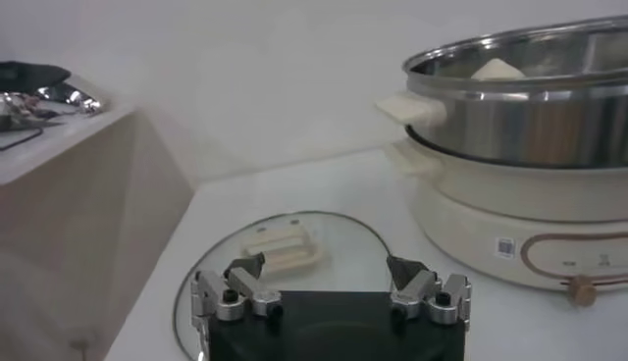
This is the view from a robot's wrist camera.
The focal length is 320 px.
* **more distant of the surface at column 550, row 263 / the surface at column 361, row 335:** surface at column 550, row 263
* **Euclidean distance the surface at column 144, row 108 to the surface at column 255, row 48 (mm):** 262
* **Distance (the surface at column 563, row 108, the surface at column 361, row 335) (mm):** 226
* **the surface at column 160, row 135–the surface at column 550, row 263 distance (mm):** 699
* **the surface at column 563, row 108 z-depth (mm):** 235
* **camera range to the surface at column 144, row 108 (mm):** 662
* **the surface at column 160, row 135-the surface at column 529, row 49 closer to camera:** surface at column 529, row 49
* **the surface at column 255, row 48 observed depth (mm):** 622
